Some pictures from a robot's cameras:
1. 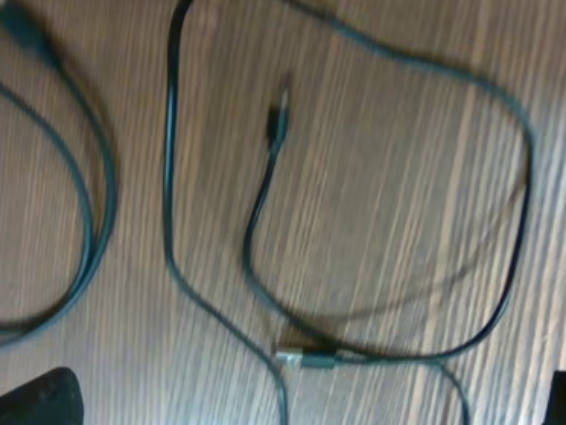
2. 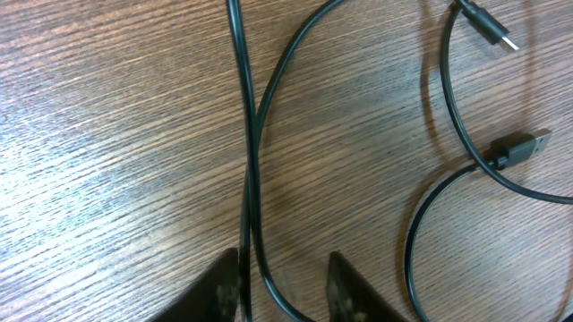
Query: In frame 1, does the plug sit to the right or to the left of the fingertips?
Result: left
